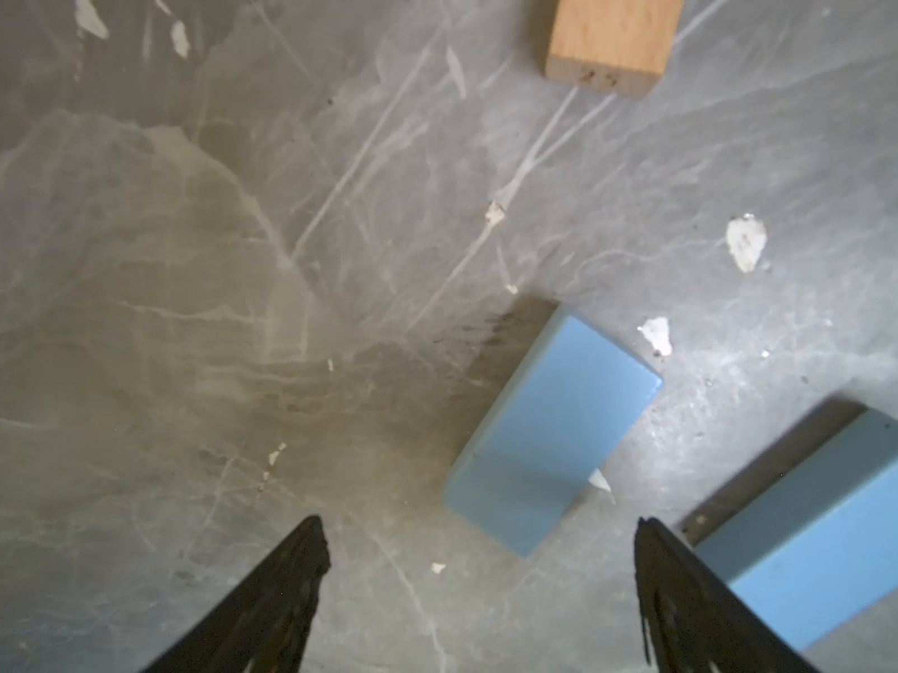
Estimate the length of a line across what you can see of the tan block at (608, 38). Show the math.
True size: about 2.4 cm
Endpoints: (553, 27), (670, 51)
Size in the image = sqrt((670 - 553)^2 + (51 - 27)^2) = 119 px
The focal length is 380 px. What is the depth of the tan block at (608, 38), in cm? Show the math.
Depth = focal length * true size / size in the image = 380 * 2.4 / 119 = 7.7 cm
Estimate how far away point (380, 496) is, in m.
0.12
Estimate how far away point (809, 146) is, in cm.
8.8
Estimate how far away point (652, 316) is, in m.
0.10
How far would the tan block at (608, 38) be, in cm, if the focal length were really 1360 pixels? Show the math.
Depth = focal length * true size / size in the image = 1360 * 2.4 / 119 = 27.4 cm
